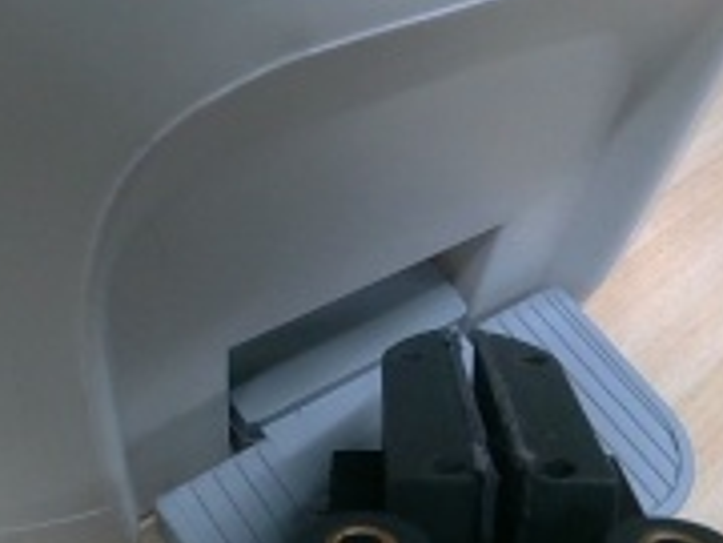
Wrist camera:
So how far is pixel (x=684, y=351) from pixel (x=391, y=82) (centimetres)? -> The segment joining pixel (x=684, y=351) and pixel (x=391, y=82) has a length of 9.7 centimetres.
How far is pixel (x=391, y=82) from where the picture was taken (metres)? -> Pixel (x=391, y=82) is at a depth of 0.070 metres.
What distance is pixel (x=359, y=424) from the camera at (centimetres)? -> The distance from the camera to pixel (x=359, y=424) is 9.8 centimetres.
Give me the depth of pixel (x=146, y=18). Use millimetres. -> The camera sees pixel (x=146, y=18) at a depth of 49 millimetres.
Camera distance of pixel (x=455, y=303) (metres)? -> Pixel (x=455, y=303) is at a depth of 0.113 metres.
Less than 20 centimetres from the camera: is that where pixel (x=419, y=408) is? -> Yes.
